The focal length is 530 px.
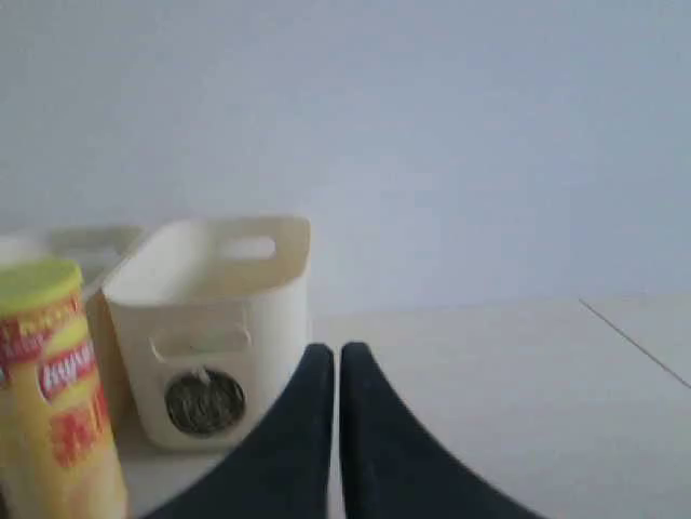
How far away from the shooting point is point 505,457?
1.445ft

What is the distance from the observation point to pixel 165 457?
0.47 metres

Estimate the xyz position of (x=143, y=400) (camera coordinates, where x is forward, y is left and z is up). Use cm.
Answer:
(46.5, 17.4, -14.2)

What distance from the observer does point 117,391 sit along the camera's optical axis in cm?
50.6

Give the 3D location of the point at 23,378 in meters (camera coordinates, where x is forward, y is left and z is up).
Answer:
(0.286, 0.171, -0.076)

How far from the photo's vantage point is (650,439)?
448mm

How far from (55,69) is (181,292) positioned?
28.6 cm

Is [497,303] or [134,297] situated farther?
[497,303]

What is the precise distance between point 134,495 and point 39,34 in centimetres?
48.4

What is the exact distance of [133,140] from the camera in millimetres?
632

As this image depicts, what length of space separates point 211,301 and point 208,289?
0.25 metres

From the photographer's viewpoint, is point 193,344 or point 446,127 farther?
point 446,127

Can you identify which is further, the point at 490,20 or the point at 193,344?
the point at 490,20

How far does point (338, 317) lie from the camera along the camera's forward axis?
0.72 metres

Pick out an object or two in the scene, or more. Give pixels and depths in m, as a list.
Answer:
- circle bin (216, 323): 0.431 m

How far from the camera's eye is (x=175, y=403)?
1.504 ft

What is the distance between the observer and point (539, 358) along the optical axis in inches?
22.93

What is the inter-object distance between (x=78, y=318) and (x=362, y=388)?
269 mm
